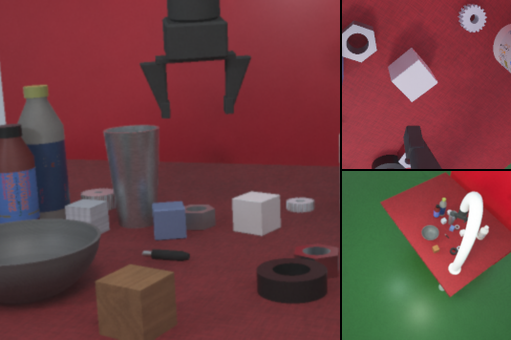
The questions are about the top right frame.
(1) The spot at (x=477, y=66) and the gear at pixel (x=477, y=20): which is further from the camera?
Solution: the spot at (x=477, y=66)
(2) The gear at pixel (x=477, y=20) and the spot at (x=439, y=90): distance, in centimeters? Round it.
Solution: about 11 cm
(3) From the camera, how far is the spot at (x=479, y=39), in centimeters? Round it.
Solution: about 27 cm
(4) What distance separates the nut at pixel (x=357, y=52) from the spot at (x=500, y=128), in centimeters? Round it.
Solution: about 28 cm
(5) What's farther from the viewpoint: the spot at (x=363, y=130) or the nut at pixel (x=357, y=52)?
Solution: the spot at (x=363, y=130)
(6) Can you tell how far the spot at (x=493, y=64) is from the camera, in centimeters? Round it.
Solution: about 30 cm
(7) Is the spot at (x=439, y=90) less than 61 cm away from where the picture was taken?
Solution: yes
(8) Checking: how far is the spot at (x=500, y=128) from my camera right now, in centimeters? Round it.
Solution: about 37 cm
